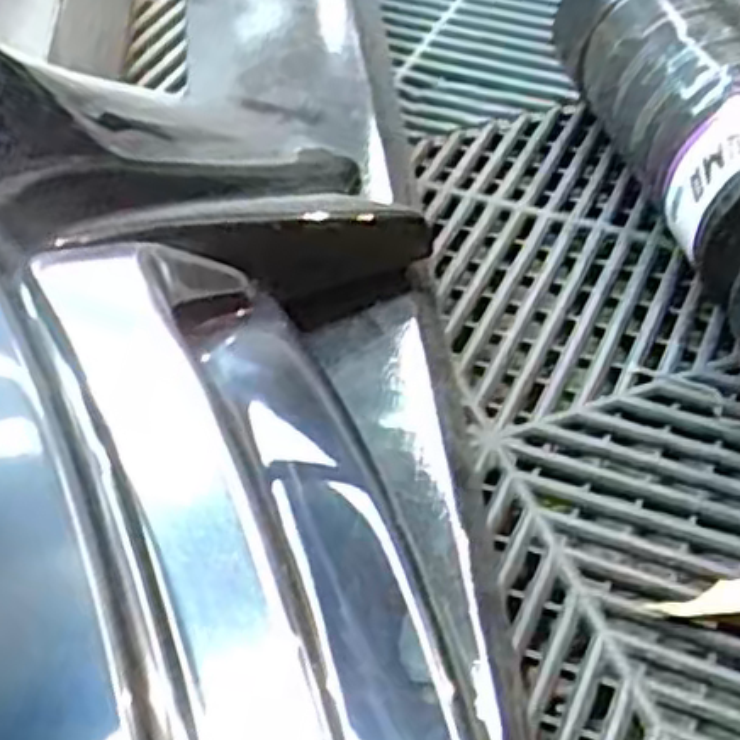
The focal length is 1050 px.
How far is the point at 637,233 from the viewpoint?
18.88 inches

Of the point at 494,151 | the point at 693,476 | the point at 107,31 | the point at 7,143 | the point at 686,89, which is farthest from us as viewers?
the point at 107,31

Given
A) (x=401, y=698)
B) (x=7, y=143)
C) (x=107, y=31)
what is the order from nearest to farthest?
(x=401, y=698)
(x=7, y=143)
(x=107, y=31)

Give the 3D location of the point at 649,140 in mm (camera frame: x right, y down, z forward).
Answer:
(119, -97, 448)

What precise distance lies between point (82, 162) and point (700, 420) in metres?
0.24

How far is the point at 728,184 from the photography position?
0.39 meters

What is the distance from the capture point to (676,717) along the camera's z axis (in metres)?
0.32

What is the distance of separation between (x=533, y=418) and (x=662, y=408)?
0.167 feet

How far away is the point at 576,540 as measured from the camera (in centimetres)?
36.9

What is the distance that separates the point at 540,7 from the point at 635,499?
339mm

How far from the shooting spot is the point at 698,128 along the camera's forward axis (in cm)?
41.7

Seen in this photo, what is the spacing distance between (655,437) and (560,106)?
228mm

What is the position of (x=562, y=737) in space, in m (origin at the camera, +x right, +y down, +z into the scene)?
(0.060, 0.115, 0.318)

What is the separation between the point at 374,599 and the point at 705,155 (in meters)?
0.24

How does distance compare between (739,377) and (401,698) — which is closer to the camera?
(401,698)

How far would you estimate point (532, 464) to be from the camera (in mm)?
393

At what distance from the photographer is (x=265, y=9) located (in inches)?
23.16

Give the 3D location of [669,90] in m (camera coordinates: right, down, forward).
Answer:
(0.123, -0.114, 0.433)

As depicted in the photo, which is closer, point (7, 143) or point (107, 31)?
point (7, 143)

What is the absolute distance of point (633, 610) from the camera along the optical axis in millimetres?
347

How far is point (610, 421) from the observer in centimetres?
40.4

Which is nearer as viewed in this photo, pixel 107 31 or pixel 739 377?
pixel 739 377

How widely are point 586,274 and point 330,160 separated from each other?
12.5cm
